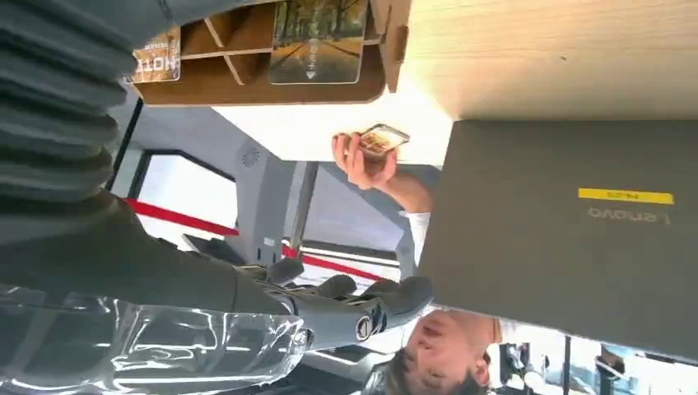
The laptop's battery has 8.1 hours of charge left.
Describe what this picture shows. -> An upside-down view past a grey robotic hand shows a person behind a dark laptop, holding a small object near a wooden rack on a desk.
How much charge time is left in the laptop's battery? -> 8.1 hours
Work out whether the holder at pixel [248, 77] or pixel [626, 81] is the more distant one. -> pixel [626, 81]
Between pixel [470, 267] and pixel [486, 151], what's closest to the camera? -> pixel [470, 267]
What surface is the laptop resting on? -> It is on a light wood-coloured desk.
